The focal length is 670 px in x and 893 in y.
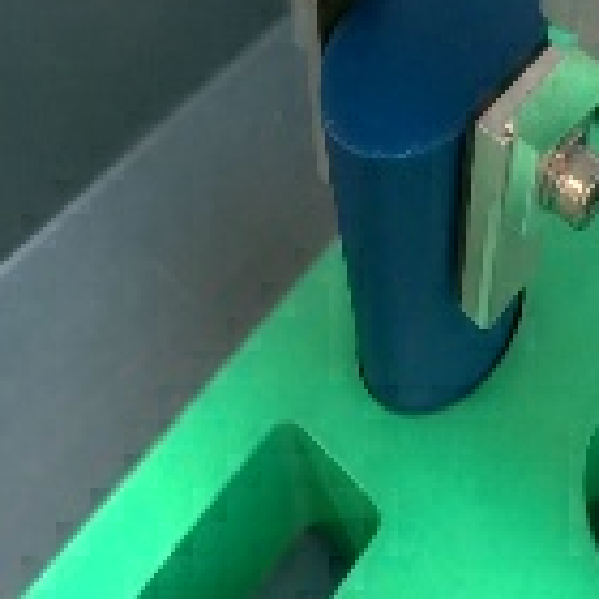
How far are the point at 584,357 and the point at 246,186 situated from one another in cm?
15.9

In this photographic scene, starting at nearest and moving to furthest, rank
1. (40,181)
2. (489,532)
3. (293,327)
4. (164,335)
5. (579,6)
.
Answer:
(579,6)
(489,532)
(293,327)
(164,335)
(40,181)

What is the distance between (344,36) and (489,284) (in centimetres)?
4.5

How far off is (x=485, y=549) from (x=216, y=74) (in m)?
0.227

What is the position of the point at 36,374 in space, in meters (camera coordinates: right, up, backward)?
(-0.094, -0.021, -0.253)

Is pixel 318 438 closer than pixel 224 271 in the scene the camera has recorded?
Yes

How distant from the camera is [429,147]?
4.30 inches

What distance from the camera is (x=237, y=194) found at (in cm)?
28.4

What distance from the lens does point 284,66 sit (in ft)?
1.055

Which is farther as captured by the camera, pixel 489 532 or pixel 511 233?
pixel 489 532

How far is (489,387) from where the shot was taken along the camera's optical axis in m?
0.168

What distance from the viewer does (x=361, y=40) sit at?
126 mm

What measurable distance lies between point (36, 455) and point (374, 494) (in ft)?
0.430

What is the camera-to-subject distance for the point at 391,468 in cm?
16.2

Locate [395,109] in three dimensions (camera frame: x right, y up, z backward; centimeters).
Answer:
(1.7, 2.4, -11.5)

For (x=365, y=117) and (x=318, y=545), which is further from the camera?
(x=318, y=545)

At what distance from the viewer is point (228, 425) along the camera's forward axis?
0.173 metres

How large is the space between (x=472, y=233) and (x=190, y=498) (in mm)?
86

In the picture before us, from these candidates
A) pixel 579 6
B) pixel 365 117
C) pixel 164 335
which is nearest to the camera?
pixel 579 6

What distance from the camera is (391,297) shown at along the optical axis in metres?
0.137

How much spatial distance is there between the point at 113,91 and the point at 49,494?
0.129 meters

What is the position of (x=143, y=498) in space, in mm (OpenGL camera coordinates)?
(-37, -37, -167)

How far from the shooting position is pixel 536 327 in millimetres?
175
